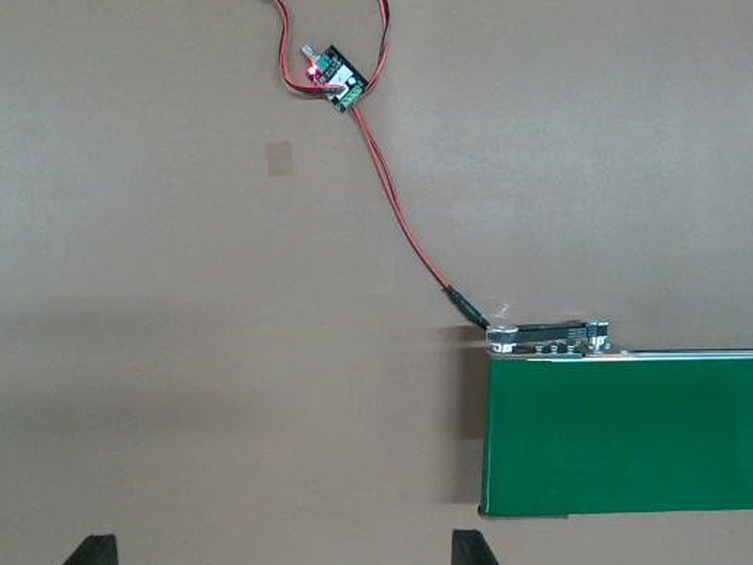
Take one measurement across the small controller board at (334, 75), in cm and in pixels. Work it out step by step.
Physical span ≈ 6.4 cm
Endpoints: (309, 46), (356, 100)
Apparent span = √((356 − 309)² + (100 − 46)²) = 72 px
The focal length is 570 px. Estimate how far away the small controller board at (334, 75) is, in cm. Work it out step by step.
Distance = focal length × physical span / apparent span = 570 × 6.4 / 72 = 50.7 cm
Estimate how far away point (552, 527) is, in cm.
60.4
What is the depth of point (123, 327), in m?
0.549
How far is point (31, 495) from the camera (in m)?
0.578
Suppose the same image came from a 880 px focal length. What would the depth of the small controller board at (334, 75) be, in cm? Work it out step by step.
Distance = focal length × physical span / apparent span = 880 × 6.4 / 72 = 78.2 cm
